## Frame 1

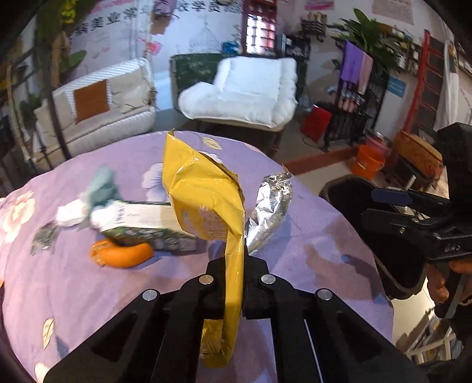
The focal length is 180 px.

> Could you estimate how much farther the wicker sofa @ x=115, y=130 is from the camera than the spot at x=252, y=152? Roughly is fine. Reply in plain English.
Just about 0.62 m.
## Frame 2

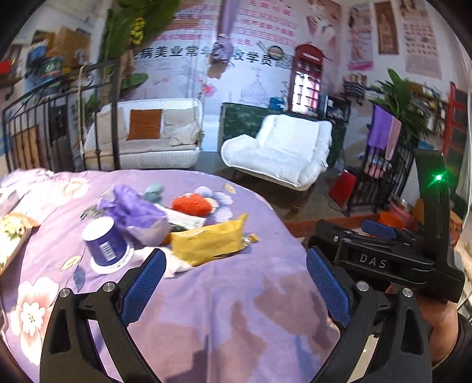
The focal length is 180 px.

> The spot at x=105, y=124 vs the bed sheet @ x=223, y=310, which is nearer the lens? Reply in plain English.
The bed sheet @ x=223, y=310 is the nearer one.
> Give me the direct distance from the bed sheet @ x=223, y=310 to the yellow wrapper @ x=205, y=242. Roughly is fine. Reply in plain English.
I'd say 0.11 m.
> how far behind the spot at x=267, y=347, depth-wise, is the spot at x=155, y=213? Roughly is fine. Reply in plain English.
The gap is 0.12 m.
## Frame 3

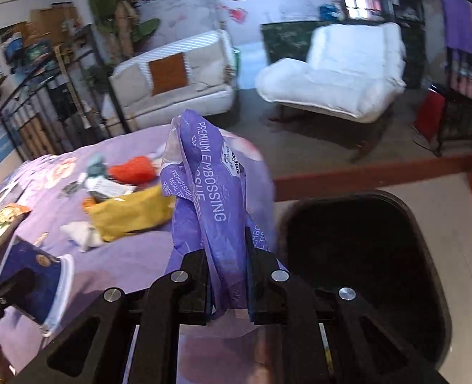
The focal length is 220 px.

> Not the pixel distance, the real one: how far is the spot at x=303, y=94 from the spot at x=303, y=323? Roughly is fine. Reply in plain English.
Best guess: 1.17 m.
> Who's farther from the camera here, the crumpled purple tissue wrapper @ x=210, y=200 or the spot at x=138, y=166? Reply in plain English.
My answer is the spot at x=138, y=166.
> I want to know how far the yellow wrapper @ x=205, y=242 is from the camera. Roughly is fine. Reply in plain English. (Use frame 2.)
Depth: 0.28 m.
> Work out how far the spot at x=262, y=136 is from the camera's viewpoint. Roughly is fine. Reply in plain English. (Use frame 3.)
1.40 m or so.
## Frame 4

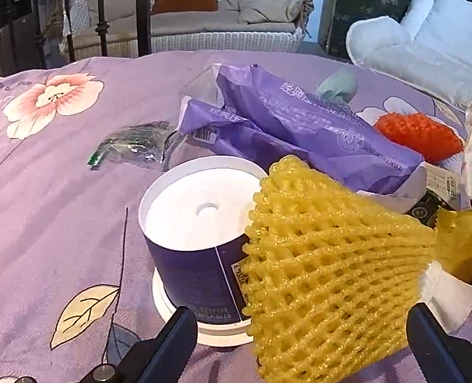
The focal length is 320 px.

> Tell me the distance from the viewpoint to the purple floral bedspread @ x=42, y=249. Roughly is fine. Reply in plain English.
Roughly 0.20 m.
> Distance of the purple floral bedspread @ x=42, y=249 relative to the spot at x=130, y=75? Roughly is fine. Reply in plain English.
That's roughly 0.27 m.
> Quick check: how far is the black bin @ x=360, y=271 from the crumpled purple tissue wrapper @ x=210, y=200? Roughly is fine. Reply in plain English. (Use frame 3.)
It comes to 0.40 m.
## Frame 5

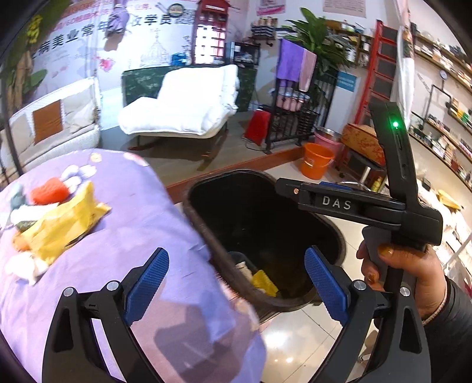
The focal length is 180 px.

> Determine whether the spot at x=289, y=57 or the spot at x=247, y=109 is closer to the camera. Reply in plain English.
The spot at x=289, y=57, by the look of it.
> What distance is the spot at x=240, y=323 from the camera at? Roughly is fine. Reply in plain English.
Around 0.16 m.
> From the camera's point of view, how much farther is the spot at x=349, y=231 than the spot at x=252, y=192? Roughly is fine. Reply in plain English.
Around 0.67 m deeper.
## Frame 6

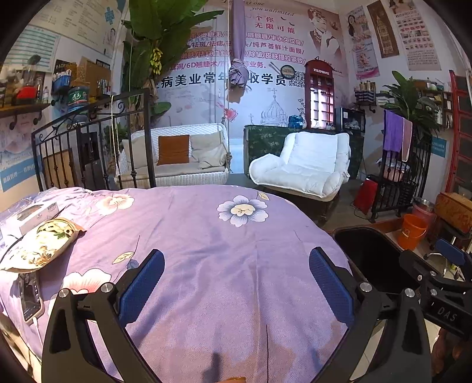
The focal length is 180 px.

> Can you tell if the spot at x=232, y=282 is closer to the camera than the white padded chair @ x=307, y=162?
yes
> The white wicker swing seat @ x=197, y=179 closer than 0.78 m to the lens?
no
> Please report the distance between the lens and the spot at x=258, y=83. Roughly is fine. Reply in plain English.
Somewhere near 2.35 m.
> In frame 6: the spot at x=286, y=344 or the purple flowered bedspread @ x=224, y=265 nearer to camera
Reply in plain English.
The nearer one is the spot at x=286, y=344.
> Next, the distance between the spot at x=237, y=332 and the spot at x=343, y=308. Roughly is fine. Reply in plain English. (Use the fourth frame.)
Around 0.06 m, point to point.
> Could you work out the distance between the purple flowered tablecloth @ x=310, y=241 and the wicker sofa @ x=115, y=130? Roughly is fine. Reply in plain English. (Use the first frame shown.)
About 1.29 m apart.
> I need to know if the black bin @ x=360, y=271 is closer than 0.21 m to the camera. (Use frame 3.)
no
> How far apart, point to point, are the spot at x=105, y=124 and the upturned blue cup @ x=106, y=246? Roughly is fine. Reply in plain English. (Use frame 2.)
Close to 1.83 m.
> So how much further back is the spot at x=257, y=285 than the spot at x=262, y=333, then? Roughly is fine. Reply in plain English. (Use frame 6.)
By about 0.08 m.
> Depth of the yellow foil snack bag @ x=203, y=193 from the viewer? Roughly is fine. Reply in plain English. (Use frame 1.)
Somewhere near 0.11 m.
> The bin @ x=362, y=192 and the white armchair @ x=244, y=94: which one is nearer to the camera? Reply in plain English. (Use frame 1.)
The bin is closer.
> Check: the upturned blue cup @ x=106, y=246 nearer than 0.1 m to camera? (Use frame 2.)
no
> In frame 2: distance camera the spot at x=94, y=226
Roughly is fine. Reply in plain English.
0.23 m or so.
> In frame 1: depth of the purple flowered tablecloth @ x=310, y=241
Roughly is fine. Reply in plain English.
The purple flowered tablecloth @ x=310, y=241 sits about 0.20 m away.
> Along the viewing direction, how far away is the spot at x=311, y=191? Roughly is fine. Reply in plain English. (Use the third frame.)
Roughly 1.09 m from the viewpoint.
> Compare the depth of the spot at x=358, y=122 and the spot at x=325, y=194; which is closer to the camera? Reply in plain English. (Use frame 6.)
the spot at x=325, y=194
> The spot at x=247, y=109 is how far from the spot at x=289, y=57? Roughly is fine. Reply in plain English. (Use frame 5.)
Straight line: 1.72 m.
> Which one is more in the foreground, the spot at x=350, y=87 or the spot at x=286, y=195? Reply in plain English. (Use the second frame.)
The spot at x=286, y=195.
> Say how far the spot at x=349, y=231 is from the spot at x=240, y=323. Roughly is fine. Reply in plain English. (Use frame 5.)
About 1.24 m, straight-line.
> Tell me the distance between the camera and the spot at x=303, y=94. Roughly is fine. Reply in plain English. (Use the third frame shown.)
Maybe 1.03 m.
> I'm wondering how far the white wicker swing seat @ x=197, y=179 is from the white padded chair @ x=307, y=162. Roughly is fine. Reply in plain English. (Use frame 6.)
My estimate is 1.14 m.
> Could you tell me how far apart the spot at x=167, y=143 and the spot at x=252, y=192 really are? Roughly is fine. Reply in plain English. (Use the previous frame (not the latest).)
About 1.33 m, straight-line.
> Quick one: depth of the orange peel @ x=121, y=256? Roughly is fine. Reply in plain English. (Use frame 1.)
The depth is 0.17 m.
